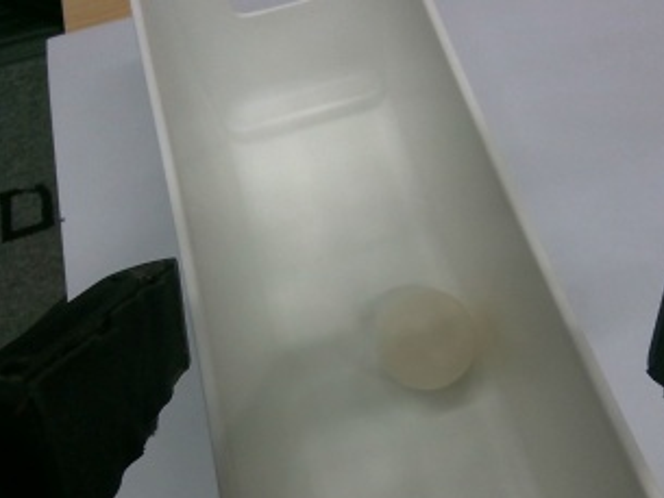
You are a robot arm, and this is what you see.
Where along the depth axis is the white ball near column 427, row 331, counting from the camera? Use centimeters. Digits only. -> 21.1
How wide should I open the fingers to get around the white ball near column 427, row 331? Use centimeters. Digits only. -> 4.2
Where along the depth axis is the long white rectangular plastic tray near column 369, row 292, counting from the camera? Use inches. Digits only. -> 8.6
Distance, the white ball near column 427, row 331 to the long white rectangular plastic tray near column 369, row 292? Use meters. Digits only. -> 0.032
